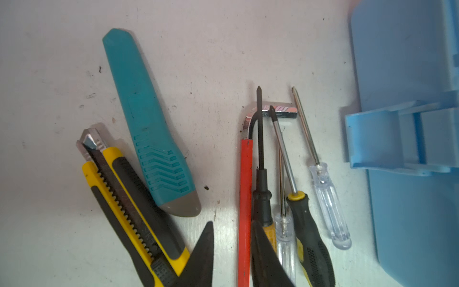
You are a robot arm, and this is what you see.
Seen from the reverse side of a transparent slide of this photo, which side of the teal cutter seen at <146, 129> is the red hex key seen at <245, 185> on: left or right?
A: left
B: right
A
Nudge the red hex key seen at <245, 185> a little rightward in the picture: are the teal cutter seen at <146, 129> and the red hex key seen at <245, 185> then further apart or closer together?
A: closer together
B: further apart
B
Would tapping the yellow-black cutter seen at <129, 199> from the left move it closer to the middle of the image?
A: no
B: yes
B
